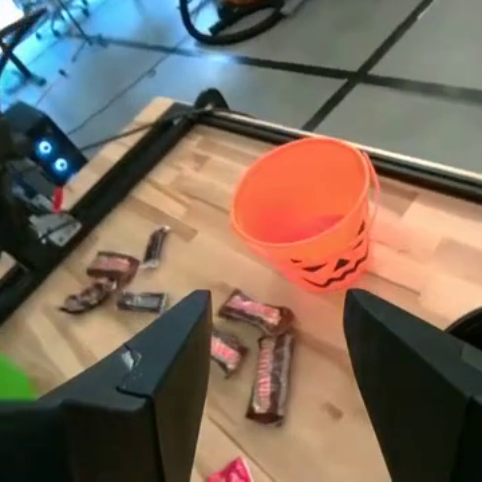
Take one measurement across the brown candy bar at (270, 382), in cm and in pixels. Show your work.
Physical size ≈ 8.8 cm
Opposite edges: (264, 423), (277, 336)
Size in pixels = √((277 − 264)² + (423 − 336)²) = 88 px
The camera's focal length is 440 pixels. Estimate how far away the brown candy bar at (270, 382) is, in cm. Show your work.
Distance = focal length × physical size / size in pixels = 440 × 8.8 / 88 = 44.0 cm
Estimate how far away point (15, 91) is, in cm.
398.9
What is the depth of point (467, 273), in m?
0.44
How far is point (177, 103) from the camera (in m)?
0.85
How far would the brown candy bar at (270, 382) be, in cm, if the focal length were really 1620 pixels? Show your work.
Distance = focal length × physical size / size in pixels = 1620 × 8.8 / 88 = 162.0 cm
